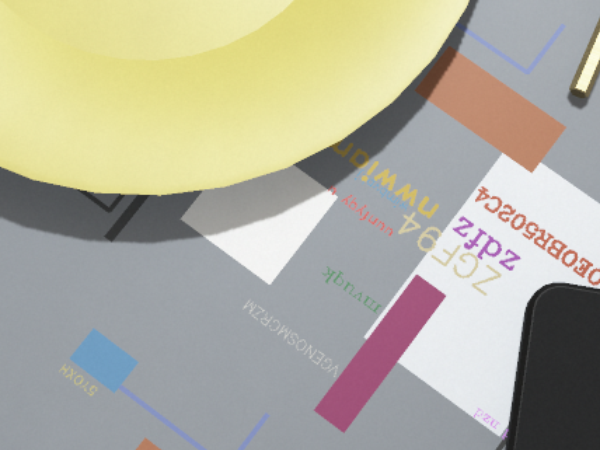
[INFO] measured depth of the surface at (135, 30): 0.51m
[INFO] the surface at (522, 380) distance to camera: 0.49m
[INFO] the surface at (489, 341) depth value: 0.50m
